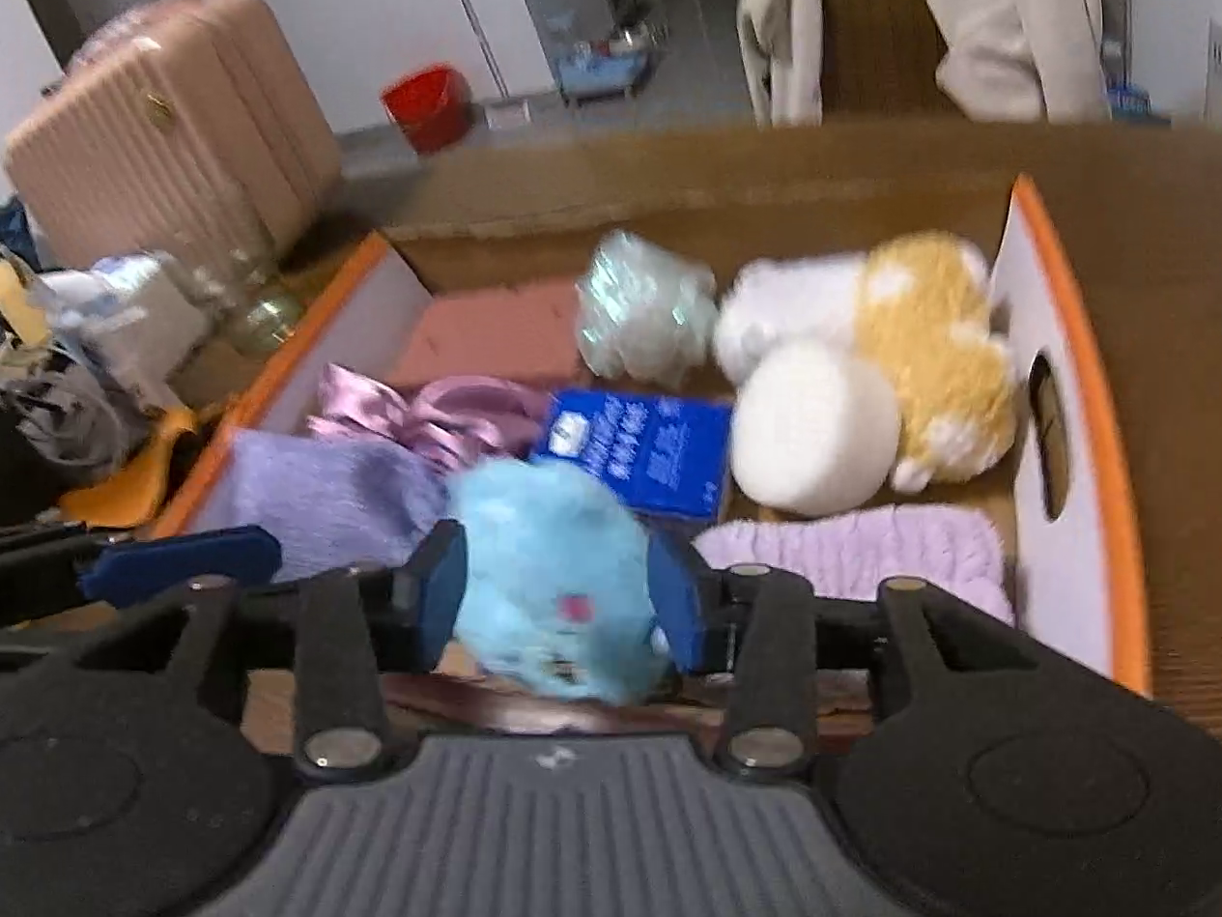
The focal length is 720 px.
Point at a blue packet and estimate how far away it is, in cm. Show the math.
Pixel: (639, 449)
Opposite edges: (541, 437), (727, 466)
Span in the image = sqrt((727 - 541)^2 + (466 - 437)^2) = 188 px
Actual span: about 7.1 cm
Depth = focal length * actual span / span in the image = 720 * 7.1 / 188 = 27.2 cm
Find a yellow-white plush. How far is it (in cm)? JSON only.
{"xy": [934, 329], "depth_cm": 22.8}
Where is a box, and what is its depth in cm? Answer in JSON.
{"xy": [1084, 348], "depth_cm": 17.9}
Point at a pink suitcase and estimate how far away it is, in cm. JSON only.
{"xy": [171, 135], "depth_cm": 47.7}
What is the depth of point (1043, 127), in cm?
39.1
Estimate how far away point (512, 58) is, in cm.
265.9
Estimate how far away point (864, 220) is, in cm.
28.4
